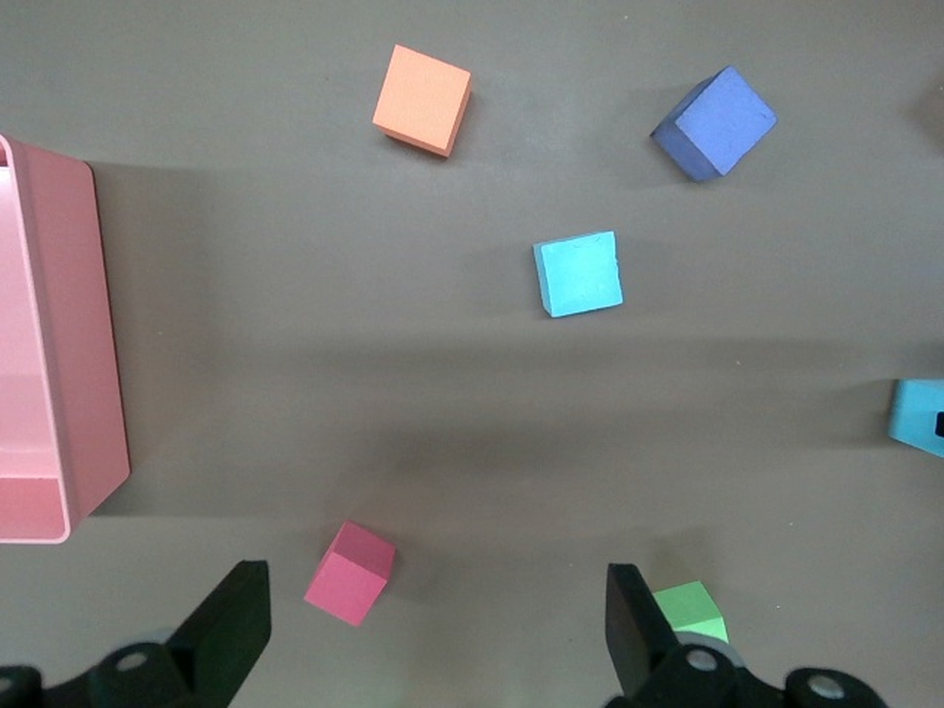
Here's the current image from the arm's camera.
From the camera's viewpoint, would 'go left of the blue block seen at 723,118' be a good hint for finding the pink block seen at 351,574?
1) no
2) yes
2
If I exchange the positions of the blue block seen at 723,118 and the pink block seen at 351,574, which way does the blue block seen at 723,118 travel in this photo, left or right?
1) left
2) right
1
